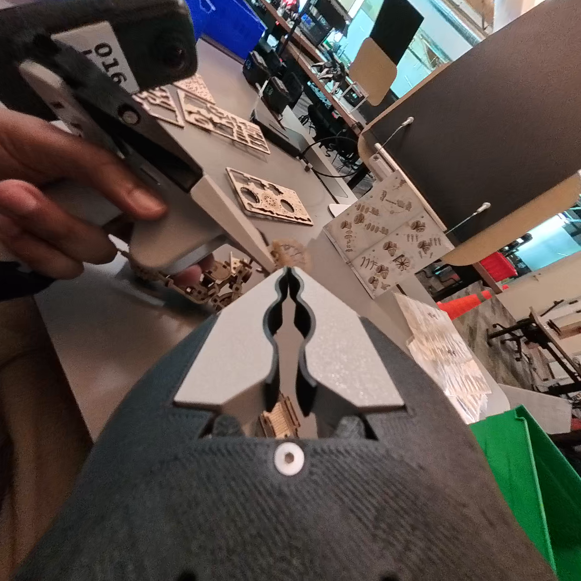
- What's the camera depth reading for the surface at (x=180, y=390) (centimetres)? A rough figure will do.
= 7
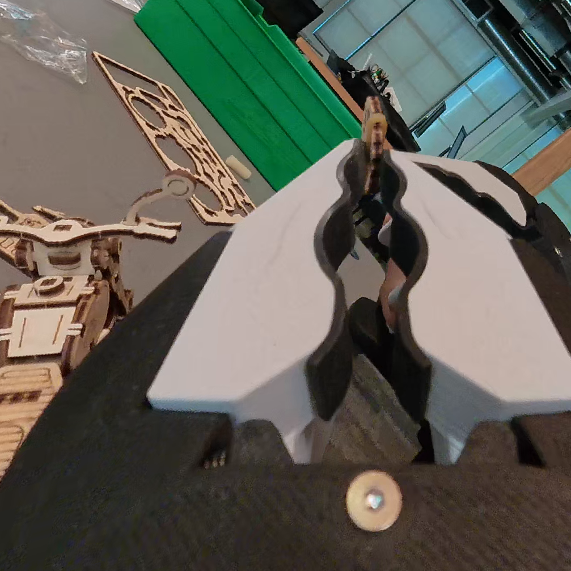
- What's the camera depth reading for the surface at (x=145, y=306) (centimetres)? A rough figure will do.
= 9
